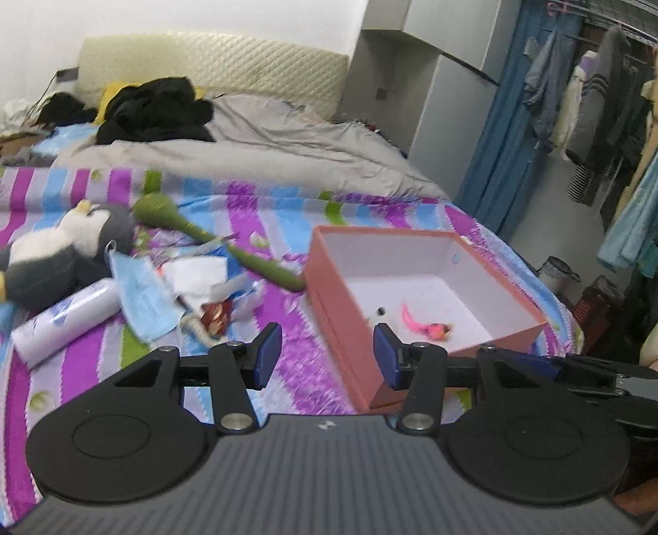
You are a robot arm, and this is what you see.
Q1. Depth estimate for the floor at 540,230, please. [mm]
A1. around 2044 mm

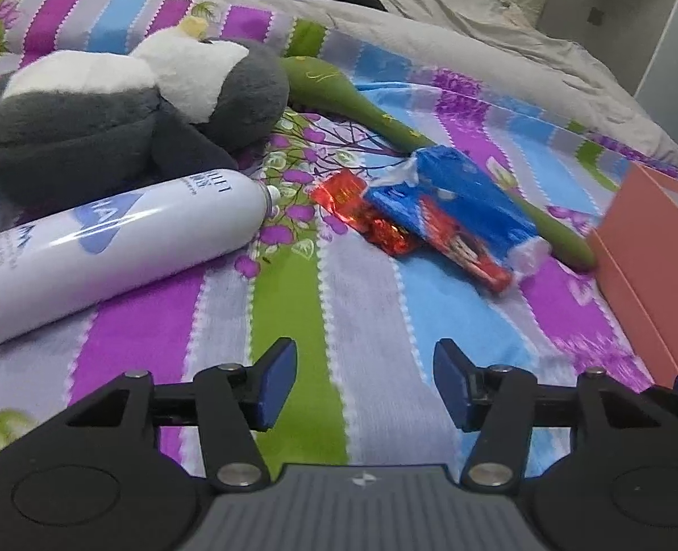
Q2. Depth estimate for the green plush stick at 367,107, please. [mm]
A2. around 463 mm

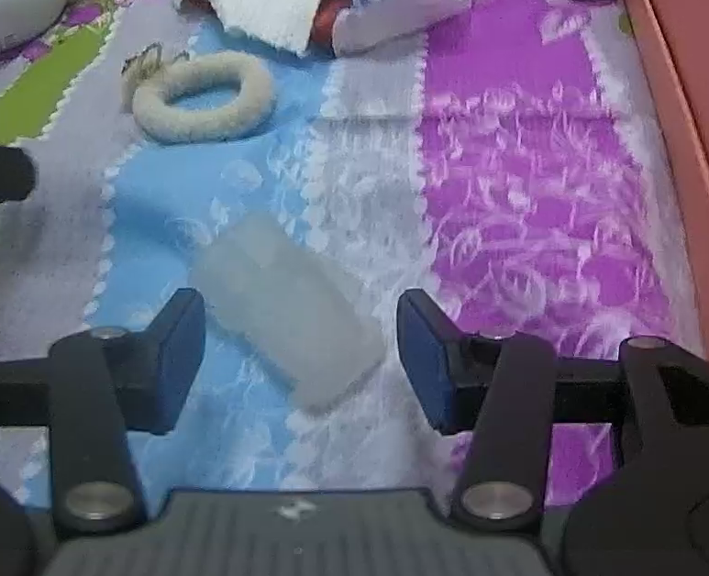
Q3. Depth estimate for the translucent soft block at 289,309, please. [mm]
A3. around 196 mm

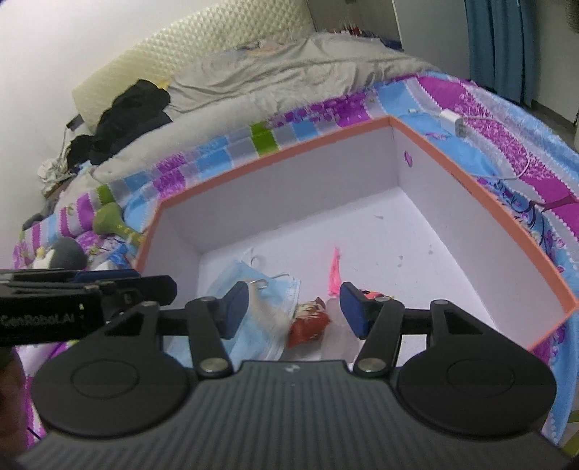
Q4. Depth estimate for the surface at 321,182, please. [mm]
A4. around 362 mm

